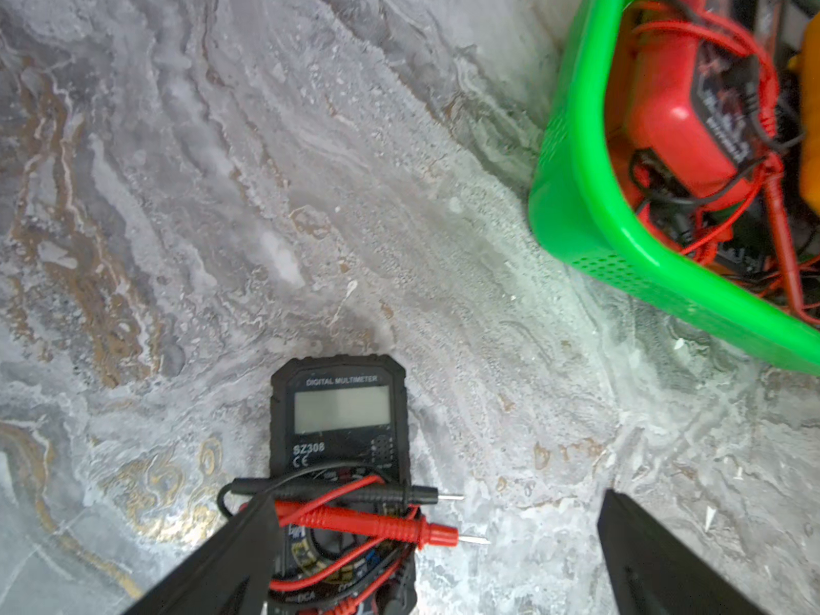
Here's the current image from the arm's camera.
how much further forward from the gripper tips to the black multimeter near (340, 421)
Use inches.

2.5in

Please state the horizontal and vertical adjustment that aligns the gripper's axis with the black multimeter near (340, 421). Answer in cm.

left 4.7cm / down 2.9cm

